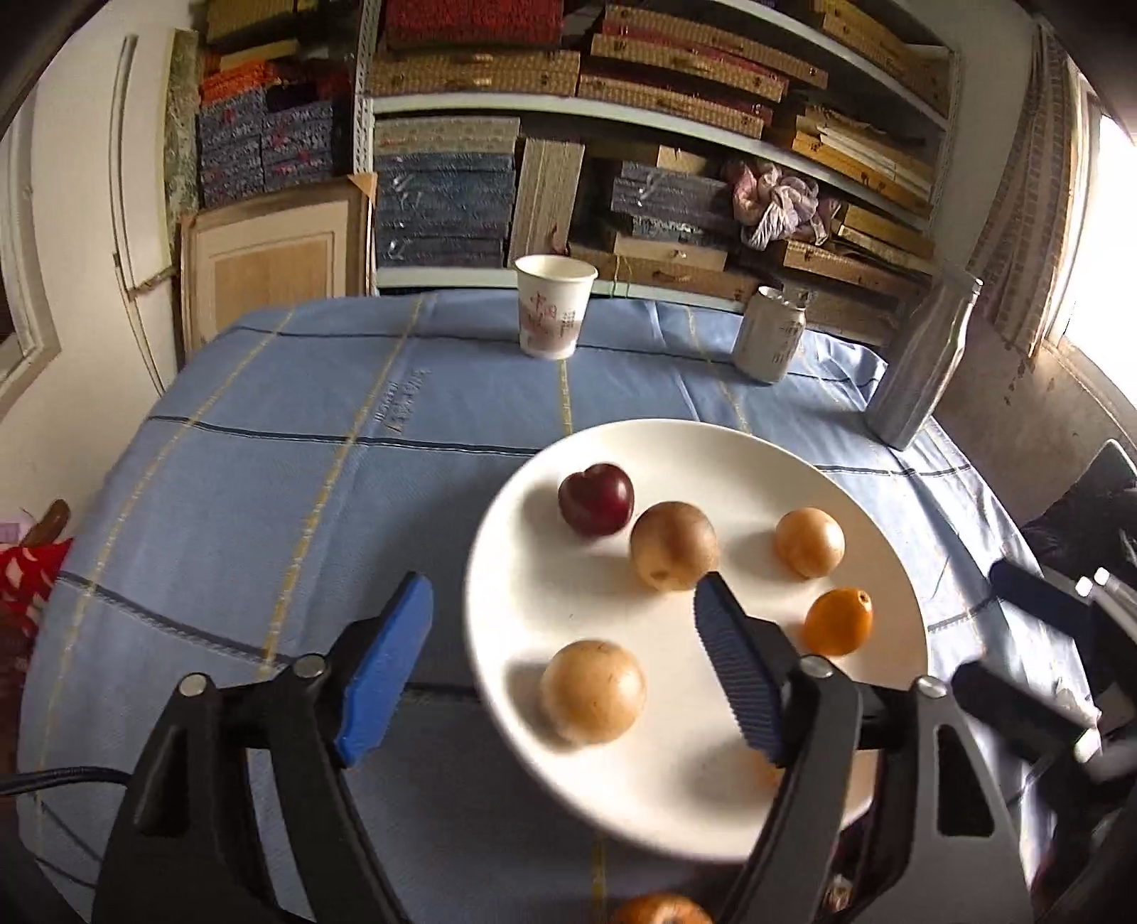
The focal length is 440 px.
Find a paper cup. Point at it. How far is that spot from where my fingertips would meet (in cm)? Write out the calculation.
Where the fingertips would meet: at (561, 582), depth ≈ 13.1 cm
Paper cup: at (555, 317), depth ≈ 36.5 cm
Forward = object depth − fingertip depth = 36.5 − 13.1 = 23.4 cm
Right of the fingertips ≈ -0.6 cm
Down from the fingertips ≈ -16.6 cm
Straight-line distance = √(forward² + right² + down²) = √(23.4² + (-0.6)² + (-16.6)²) = 28.7 cm
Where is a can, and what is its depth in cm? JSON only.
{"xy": [769, 343], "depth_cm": 38.9}
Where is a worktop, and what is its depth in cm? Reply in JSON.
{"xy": [299, 455], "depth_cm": 26.6}
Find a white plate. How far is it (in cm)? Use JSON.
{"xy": [725, 455], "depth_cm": 28.1}
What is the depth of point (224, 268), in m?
0.86
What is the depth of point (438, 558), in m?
0.23
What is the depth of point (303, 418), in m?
0.29
